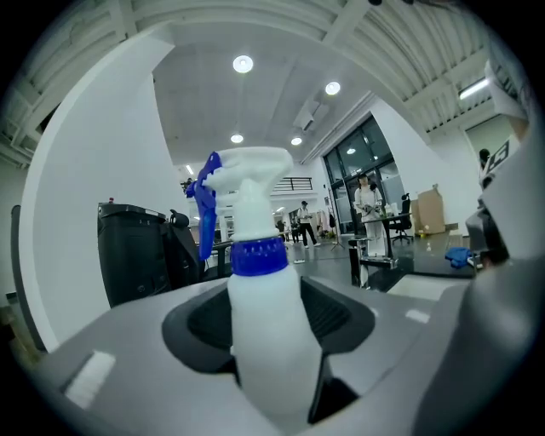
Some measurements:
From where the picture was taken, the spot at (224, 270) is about 0.99 m away.
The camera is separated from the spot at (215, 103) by 3.45 m.
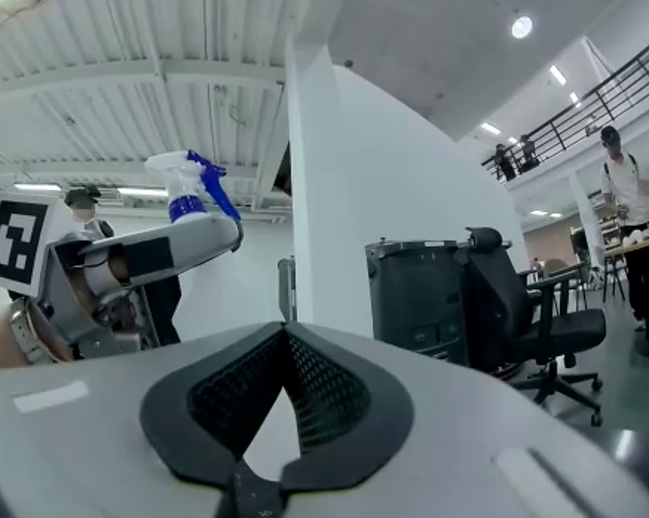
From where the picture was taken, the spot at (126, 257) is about 0.10 m away.
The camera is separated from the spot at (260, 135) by 2.24 m.
